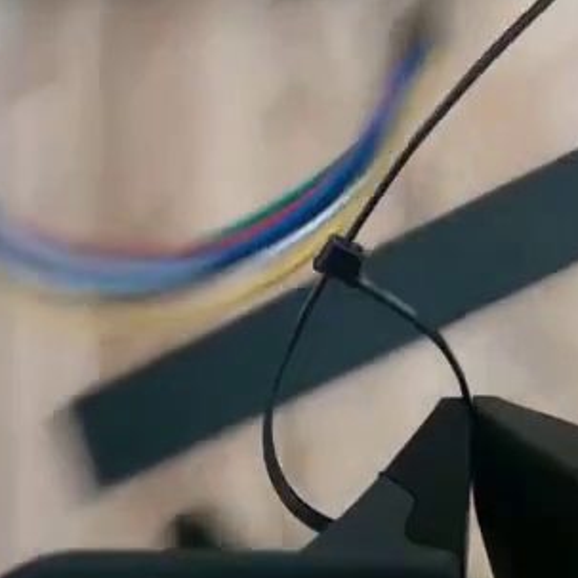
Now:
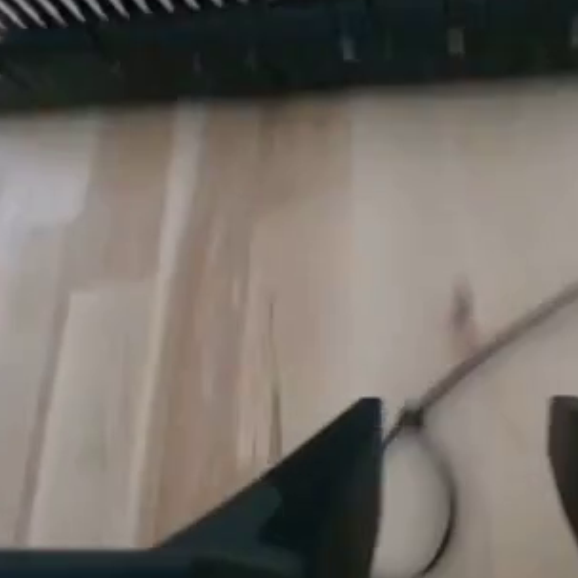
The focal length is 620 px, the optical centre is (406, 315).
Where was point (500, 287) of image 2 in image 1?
[308, 96]
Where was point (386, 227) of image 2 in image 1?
[236, 60]
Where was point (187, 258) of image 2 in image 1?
[96, 82]
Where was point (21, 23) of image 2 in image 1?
out of view
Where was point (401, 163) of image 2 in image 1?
[245, 16]
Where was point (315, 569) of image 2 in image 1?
on the gripper
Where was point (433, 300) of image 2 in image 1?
[267, 106]
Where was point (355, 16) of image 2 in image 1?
out of view
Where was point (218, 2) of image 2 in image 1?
out of view
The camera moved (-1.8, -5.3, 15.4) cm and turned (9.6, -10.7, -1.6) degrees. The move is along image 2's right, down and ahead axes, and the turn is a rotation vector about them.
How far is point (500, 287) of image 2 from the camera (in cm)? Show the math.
In image 1: (308, 96)
Lens distortion: small
Without the rotation = (308, 96) rotated by (-9.6, 10.7, 1.6) degrees = (431, 208)
Shift in y = 208 − 287 = -79 px
Pixels from centre = 208 − 315 = -107 px
Depth = (focal length × move down − pixels from centre × move ahead) ÷ shift = (620 × (-5.3) − (-107) × 15.4) ÷ (-79) = (-3286 − (-1647.8)) ÷ (-79) = -1638.2 ÷ (-79) = 20.7 cm
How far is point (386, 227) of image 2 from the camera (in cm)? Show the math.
In image 1: (236, 60)
Lens distortion: small
Without the rotation = (236, 60) rotated by (-9.6, 10.7, 1.6) degrees = (367, 178)
Shift in y = 178 − 227 = -49 px
Pixels from centre = 178 − 315 = -137 px
Depth = (focal length × move down − pixels from centre × move ahead) ÷ shift = (620 × (-5.3) − (-137) × 15.4) ÷ (-49) = (-3286 − (-2109.8)) ÷ (-49) = -1176.2 ÷ (-49) = 24.0 cm
